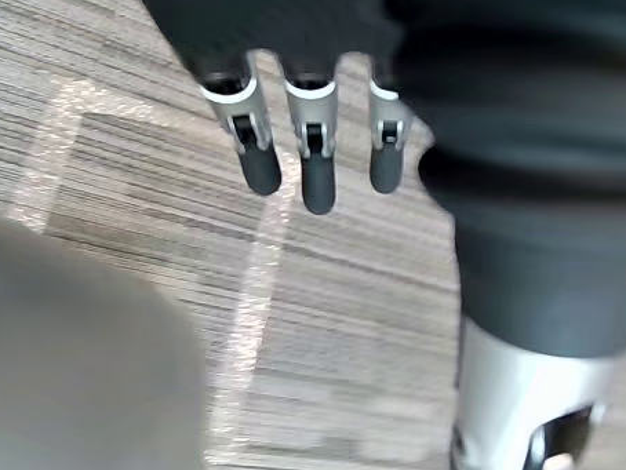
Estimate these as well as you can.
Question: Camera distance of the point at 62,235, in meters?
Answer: 0.52 m

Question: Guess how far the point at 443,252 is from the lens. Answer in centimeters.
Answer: 66 cm

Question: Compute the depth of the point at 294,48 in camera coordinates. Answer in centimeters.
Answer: 8 cm

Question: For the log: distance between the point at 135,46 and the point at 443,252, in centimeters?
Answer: 51 cm

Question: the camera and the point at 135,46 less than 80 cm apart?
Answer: yes

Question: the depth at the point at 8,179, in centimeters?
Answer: 51 cm

